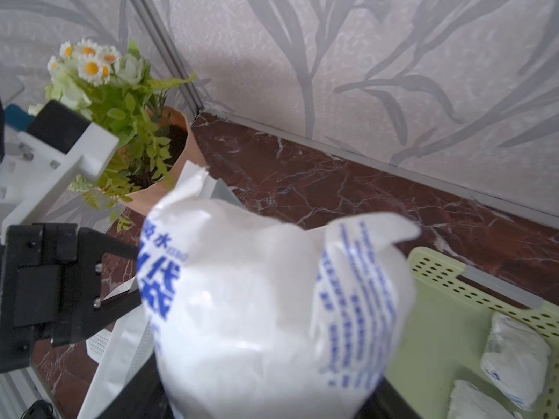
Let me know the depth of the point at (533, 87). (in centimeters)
Estimated at 34.1 cm.

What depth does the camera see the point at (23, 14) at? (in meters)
I'd estimate 0.370 m.

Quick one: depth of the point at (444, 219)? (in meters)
0.466 m, roughly.

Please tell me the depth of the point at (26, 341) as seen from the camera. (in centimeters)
Roughly 10.3 cm from the viewpoint.

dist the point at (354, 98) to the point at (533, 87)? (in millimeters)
That's roughly 233 mm.

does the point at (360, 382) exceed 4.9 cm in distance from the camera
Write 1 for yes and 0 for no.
1

